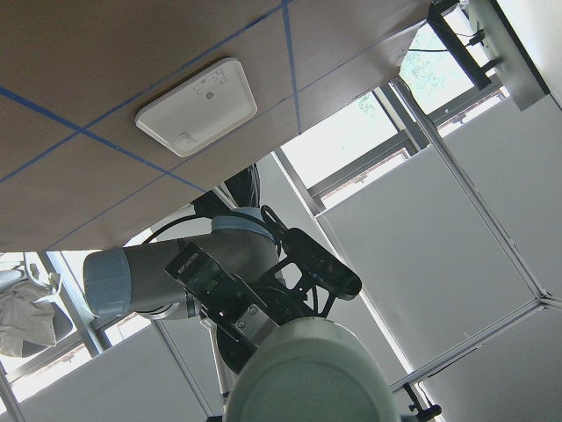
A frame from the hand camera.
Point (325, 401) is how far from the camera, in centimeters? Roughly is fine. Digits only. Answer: 13
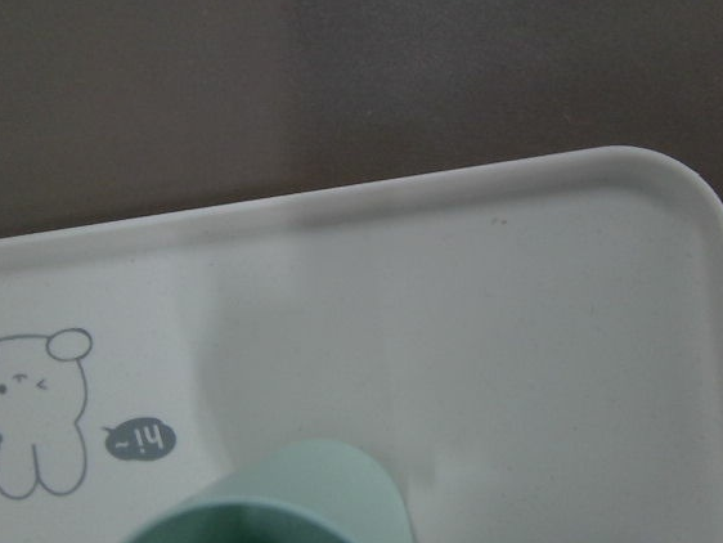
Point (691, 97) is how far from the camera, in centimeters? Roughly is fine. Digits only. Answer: 19
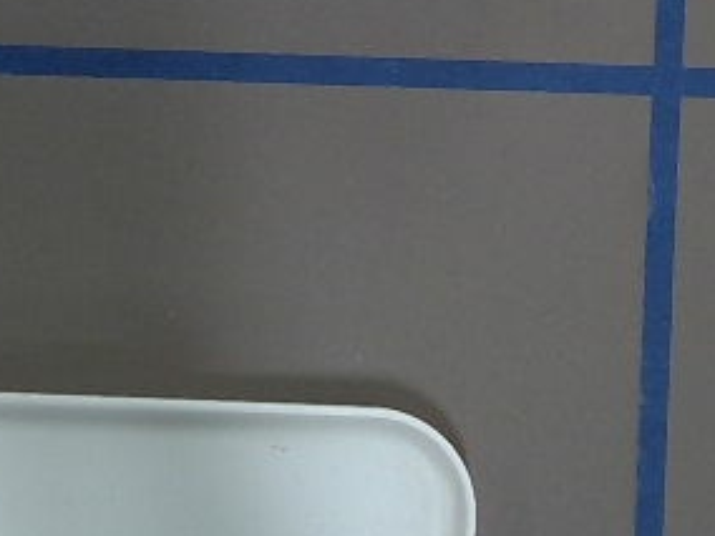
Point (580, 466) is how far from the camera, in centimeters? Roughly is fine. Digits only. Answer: 41
